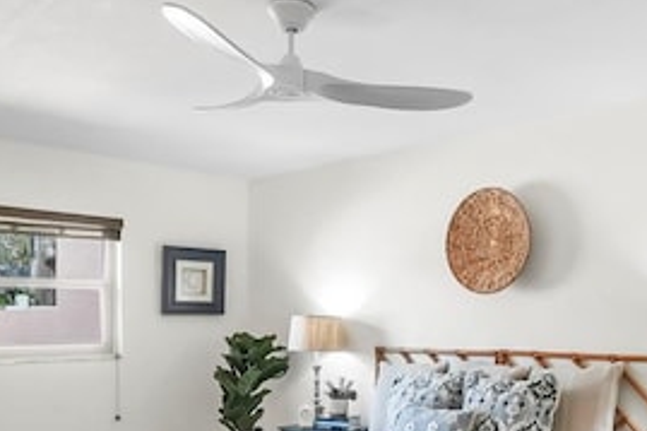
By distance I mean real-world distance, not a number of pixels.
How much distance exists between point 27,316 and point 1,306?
0.16 metres

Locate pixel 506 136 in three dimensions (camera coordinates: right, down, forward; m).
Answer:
(1.06, -0.45, 4.08)

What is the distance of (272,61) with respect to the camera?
3249mm

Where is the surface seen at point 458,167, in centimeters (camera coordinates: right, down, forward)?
(83, -29, 435)

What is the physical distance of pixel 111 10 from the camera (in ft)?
9.48

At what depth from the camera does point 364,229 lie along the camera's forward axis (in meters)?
4.95

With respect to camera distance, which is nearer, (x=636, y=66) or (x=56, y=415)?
(x=636, y=66)

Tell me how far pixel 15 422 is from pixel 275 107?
258 centimetres

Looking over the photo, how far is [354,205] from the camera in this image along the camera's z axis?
5.04 m

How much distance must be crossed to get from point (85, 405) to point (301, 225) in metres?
1.88

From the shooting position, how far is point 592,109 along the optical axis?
3631mm

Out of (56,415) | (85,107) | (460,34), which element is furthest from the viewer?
(56,415)

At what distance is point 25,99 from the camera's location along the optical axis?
4095 mm

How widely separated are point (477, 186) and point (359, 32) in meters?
1.61

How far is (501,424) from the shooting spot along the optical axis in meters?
3.18

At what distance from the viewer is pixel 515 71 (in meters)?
3.18

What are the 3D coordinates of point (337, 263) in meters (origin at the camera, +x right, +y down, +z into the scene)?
(0.13, 0.35, 5.12)

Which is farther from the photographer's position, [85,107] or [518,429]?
[85,107]

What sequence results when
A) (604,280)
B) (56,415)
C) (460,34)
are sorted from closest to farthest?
(460,34) < (604,280) < (56,415)

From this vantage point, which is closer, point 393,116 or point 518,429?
point 518,429

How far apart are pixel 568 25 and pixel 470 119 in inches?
52.1

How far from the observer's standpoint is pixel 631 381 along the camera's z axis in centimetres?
328

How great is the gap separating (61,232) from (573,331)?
11.0 ft
